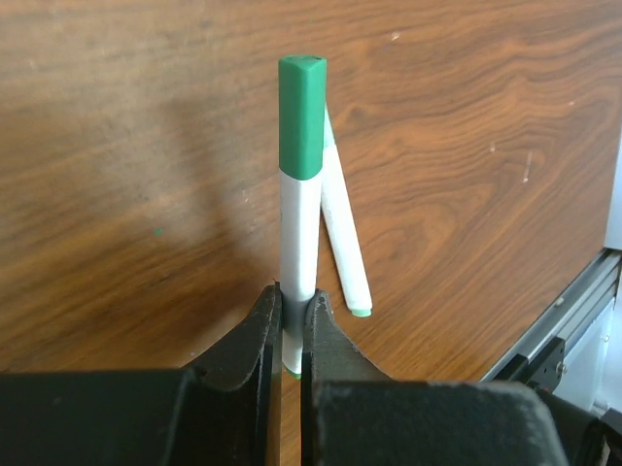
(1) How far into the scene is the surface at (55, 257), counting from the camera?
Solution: approx. 0.116 meters
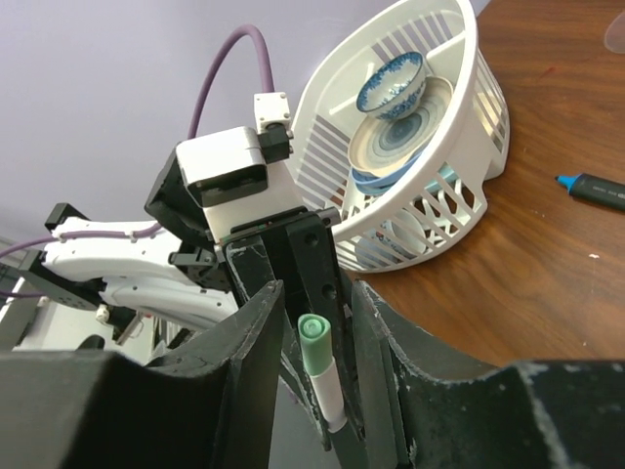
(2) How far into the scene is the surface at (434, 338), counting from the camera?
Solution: approx. 0.090 meters
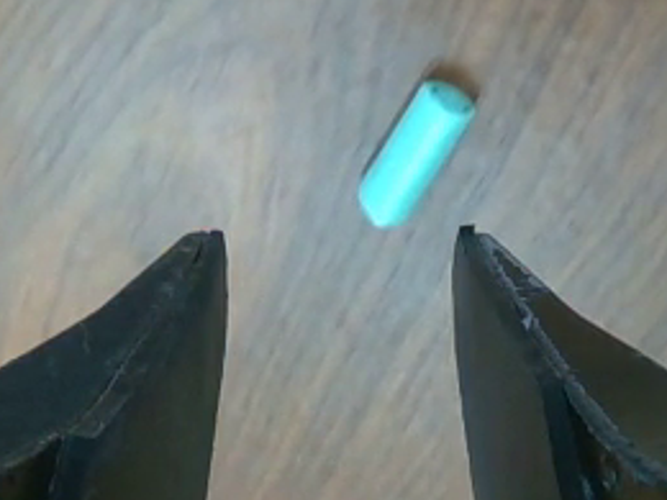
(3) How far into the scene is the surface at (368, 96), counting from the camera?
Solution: approx. 0.209 meters
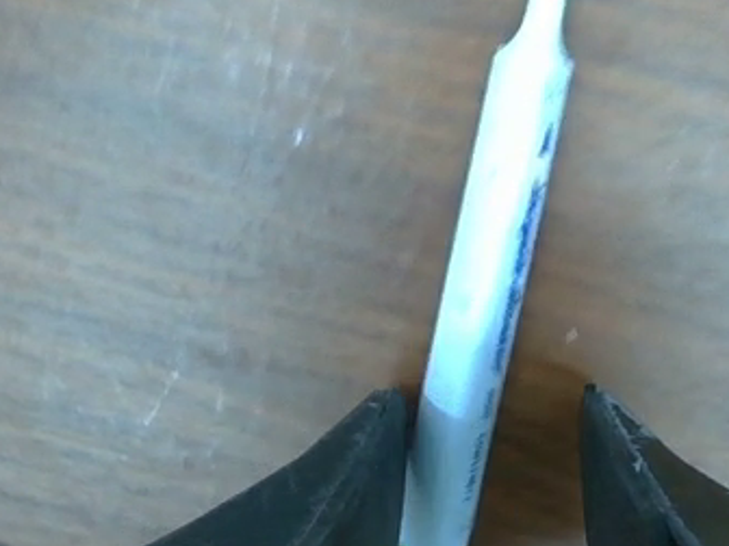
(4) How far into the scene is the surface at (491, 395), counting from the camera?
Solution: approx. 0.145 meters
